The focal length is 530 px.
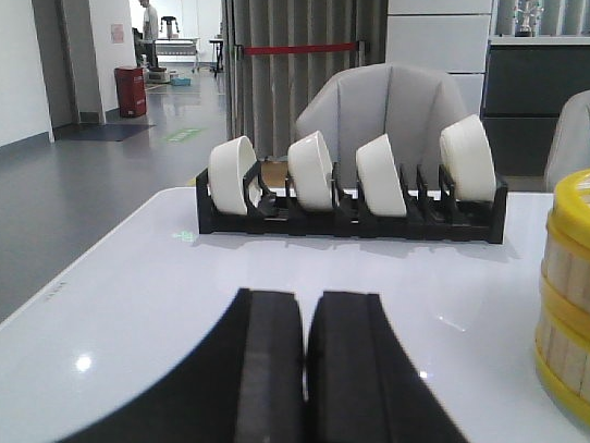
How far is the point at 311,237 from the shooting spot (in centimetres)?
71.4

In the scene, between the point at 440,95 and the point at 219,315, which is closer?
the point at 219,315

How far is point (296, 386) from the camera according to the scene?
0.090 meters

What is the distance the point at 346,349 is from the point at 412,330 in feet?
1.372

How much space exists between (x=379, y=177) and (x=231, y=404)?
0.615 metres

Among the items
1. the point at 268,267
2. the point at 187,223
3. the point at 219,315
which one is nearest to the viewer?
the point at 219,315

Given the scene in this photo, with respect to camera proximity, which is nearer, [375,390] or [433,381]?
[375,390]

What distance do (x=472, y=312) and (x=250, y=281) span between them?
236 millimetres

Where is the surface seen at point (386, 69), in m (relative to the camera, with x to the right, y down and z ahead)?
(0.273, -0.452, 1.570)

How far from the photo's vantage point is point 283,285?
58.3 centimetres

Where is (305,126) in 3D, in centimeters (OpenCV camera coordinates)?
(2.9, -26.9, 151.0)

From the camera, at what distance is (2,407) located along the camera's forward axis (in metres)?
0.406

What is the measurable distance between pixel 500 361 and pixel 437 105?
3.697ft

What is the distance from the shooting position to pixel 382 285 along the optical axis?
0.582 meters

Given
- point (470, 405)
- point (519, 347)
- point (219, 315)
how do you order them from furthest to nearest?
point (219, 315) > point (519, 347) > point (470, 405)

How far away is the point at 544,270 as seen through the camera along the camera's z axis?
0.421m

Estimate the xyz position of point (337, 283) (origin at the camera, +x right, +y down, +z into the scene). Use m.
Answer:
(0.047, 0.068, 0.588)

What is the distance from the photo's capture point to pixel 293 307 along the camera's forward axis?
0.112 meters

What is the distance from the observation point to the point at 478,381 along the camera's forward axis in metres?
0.423

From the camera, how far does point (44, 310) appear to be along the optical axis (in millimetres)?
543

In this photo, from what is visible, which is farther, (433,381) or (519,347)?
(519,347)

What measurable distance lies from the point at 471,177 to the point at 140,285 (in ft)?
1.385

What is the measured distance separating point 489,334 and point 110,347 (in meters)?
0.339
